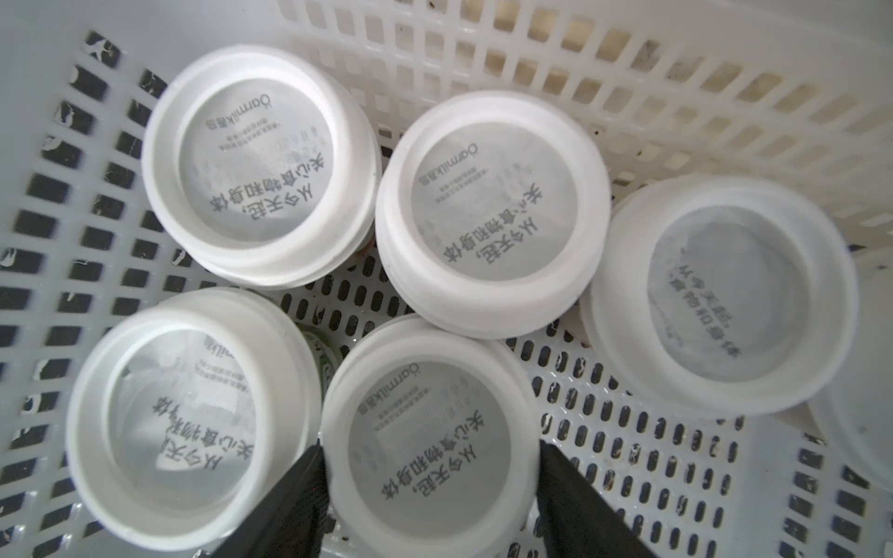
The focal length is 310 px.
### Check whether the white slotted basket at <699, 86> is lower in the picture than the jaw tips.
no

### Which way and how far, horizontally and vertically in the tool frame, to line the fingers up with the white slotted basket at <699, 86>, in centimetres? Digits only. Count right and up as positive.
[+8.0, +9.5]

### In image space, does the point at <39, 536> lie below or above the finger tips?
below

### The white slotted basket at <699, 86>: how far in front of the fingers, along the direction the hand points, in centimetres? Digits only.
4.7

